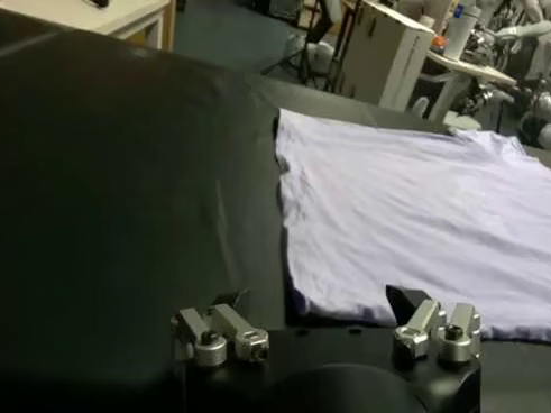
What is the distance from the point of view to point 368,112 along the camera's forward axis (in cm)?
64.6

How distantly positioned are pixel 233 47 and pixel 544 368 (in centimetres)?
410.7

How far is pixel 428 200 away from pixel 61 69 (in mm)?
494

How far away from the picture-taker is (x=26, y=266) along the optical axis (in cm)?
24.5

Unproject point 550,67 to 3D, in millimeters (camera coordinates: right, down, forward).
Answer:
(1445, -729, 1812)

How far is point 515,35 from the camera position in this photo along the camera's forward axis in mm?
2306

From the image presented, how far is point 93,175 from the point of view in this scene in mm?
334

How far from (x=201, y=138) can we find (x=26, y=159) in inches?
6.60

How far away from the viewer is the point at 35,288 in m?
0.233

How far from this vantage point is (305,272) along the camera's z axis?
0.288 meters

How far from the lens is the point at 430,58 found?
4.761ft

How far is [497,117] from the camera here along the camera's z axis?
3.871 meters

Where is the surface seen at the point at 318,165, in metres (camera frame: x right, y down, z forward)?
(0.052, -0.049, 0.441)

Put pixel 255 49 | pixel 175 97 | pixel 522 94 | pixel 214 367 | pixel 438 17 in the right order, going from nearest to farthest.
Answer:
pixel 214 367, pixel 175 97, pixel 522 94, pixel 438 17, pixel 255 49

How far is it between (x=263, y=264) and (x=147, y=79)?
14.67 inches

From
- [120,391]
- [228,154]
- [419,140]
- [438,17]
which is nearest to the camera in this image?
[120,391]

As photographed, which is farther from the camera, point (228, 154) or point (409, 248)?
point (228, 154)

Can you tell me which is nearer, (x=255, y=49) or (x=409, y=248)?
(x=409, y=248)

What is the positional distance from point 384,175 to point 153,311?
325 millimetres

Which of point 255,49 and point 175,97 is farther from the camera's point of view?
point 255,49

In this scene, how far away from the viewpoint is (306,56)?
3454mm

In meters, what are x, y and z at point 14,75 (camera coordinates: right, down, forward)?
(-0.303, -0.152, 0.453)

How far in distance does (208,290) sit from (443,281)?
8.07 inches
